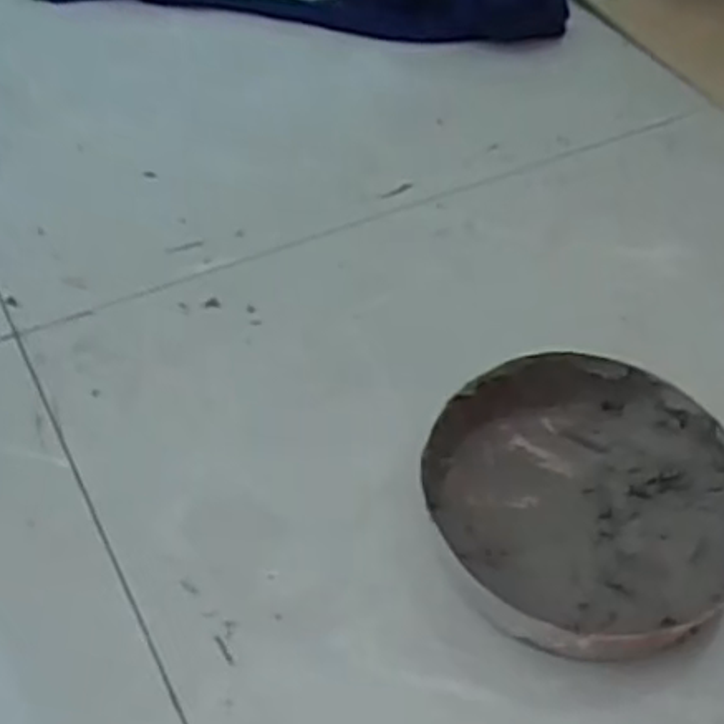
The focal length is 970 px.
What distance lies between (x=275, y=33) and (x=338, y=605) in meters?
0.573

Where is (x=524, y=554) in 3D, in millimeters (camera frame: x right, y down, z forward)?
(83, 99, 497)

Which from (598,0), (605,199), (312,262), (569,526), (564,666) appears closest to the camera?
(564,666)

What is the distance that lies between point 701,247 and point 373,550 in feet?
1.156

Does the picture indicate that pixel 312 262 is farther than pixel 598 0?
No

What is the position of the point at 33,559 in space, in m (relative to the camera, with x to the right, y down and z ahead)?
(-0.167, 0.100, 0.505)

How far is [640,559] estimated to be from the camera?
1.613ft

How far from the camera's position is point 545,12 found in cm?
86.3

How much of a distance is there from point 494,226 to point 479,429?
209 millimetres

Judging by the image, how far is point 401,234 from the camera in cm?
68.6

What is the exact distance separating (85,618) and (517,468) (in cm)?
23.8

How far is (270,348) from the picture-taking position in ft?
1.993

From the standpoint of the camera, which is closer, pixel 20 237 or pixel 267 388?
pixel 267 388

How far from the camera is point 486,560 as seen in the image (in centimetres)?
49.4

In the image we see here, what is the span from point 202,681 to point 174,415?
0.548ft

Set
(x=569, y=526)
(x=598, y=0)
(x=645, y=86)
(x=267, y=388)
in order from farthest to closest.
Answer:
(x=598, y=0), (x=645, y=86), (x=267, y=388), (x=569, y=526)

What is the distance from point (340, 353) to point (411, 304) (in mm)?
67

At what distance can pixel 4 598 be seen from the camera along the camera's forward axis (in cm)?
49.0

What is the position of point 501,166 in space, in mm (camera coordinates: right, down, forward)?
(108, -152, 747)

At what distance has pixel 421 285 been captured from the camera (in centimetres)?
65.6

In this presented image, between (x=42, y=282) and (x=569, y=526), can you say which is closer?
(x=569, y=526)

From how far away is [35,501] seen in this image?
52.6 centimetres

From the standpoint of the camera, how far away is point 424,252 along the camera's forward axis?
67.5cm
